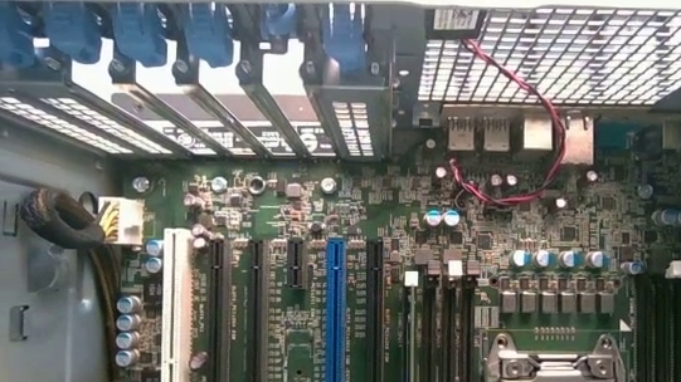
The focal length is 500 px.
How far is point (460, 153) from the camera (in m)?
0.266
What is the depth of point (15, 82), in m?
0.159
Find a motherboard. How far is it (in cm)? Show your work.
Location: (320, 305)
Edges: (121, 337), (647, 325)
Size in pixels = sqrt((647 - 121)^2 + (337 - 325)^2) = 526 px
Real size: about 27.6 cm
Distance = focal length * real size / size in pixels = 500 * 27.6 / 526 = 26.2 cm
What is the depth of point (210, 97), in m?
0.172
